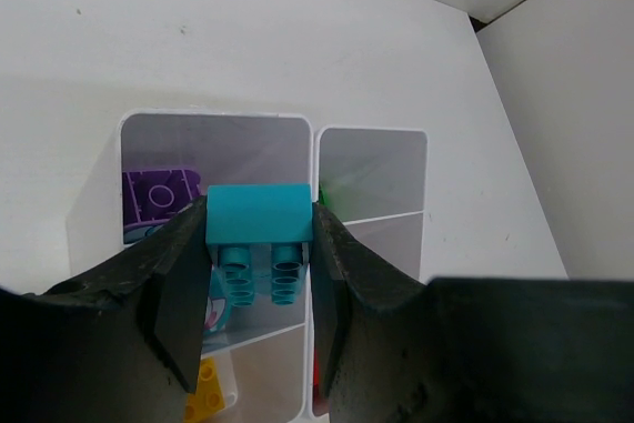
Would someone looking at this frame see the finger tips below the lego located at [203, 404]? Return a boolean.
false
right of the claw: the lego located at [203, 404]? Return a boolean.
false
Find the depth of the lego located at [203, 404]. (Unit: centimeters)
24.5 cm
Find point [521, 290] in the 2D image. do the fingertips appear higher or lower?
higher
